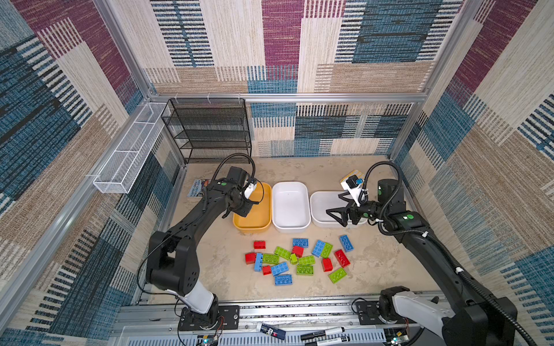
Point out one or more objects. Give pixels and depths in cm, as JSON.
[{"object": "green lego plate", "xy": [338, 274], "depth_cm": 83.0}]
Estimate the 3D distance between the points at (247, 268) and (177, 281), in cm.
43.9
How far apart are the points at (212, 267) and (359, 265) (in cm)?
57.5
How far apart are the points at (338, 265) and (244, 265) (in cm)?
37.1
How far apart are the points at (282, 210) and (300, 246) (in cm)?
20.0
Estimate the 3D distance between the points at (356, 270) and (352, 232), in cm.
15.8
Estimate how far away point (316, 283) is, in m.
0.815
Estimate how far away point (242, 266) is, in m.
0.858
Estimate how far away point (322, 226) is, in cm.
94.6
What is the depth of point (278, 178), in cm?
115.0
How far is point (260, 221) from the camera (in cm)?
97.4
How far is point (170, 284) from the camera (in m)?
0.445
